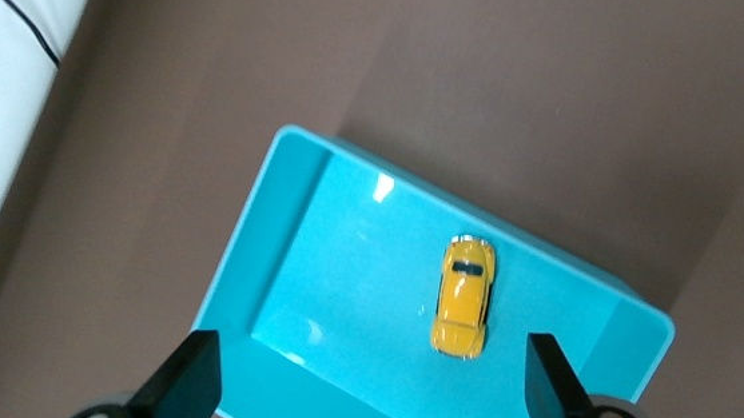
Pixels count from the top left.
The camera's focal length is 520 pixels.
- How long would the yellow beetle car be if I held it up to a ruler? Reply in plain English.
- 10.2 cm or so.
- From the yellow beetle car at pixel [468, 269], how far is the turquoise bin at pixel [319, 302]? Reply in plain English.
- About 15.7 cm, straight-line.
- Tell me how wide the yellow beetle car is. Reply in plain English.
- Approximately 4.2 cm.
